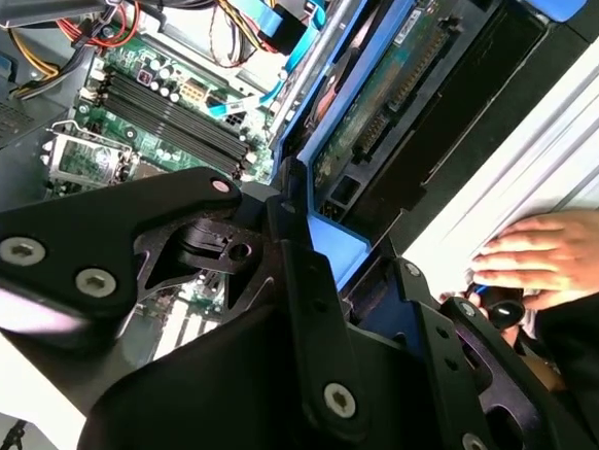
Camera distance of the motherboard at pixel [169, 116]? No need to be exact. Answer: About 36 centimetres
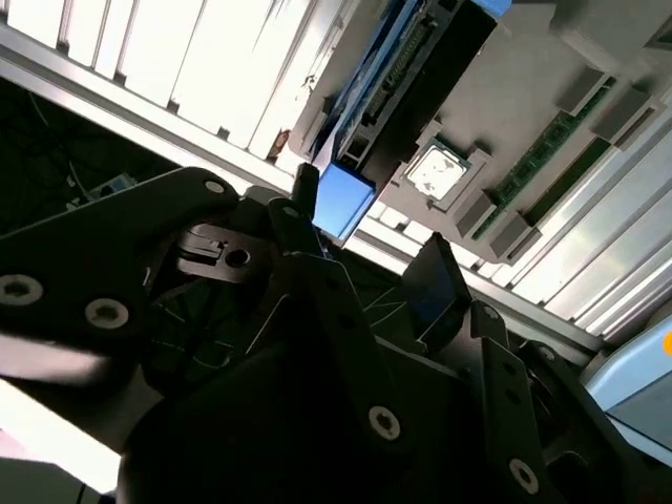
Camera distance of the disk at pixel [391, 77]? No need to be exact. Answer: About 14 centimetres
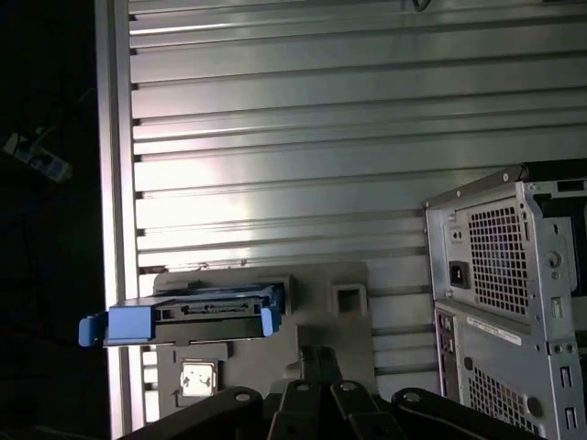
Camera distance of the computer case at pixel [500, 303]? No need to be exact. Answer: About 27 centimetres
